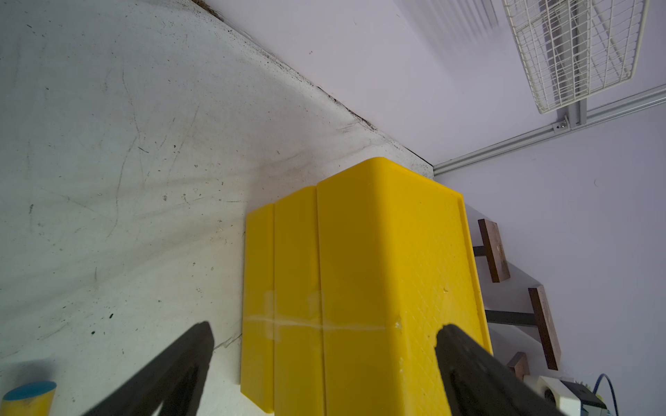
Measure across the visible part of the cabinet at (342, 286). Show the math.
Physical size ≈ 27.8 cm
Edge pixels: (244, 286), (479, 286)
Apparent size = 479 − 244 = 235 px
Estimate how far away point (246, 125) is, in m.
0.362
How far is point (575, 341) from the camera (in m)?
0.573
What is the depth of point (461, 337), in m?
0.087
